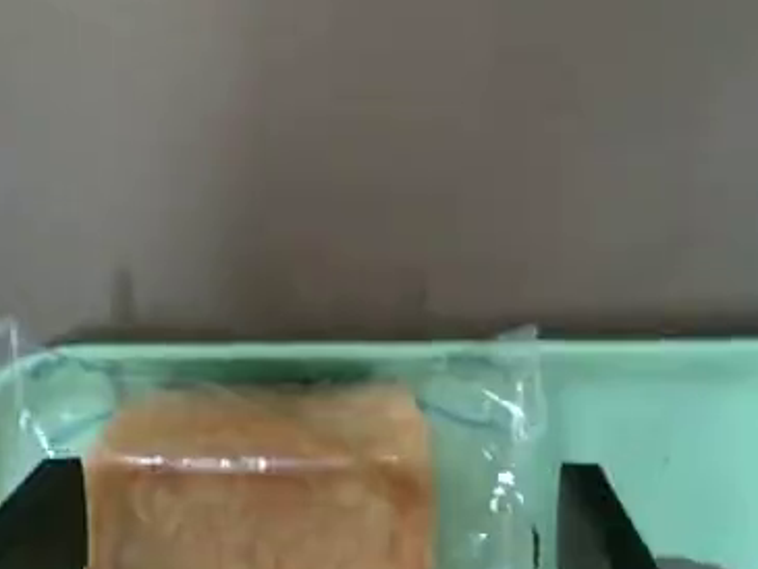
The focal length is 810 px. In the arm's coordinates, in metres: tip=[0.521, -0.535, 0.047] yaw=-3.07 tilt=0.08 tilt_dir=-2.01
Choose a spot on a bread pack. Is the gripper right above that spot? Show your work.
Bread pack: at (258, 505)
Spot straight below the gripper: (326, 470)
Gap right in the picture ≈ -0.014 m
Gap up in the picture ≈ -0.007 m
Picture right, in the arm's axes = (cos(yaw), sin(yaw)) = (cos(-3.07), sin(-3.07)) = (-0.997, -0.072)
Picture up, in the arm's axes = (-sin(yaw), cos(yaw)) = (0.072, -0.997)
Move = gap right × picture right + gap up × picture up = -0.014 × (-0.997, -0.072) + (-0.007) × (0.072, -0.997) = (0.013, 0.008) m
New position = tip + move = (0.521, -0.535) + (0.013, 0.008) = (0.534, -0.527) m
Distance to move = √(0.013² + 0.008²) = 0.015 m
Lined up (within 0.02 m)? 0.015 < 0.02, so yes
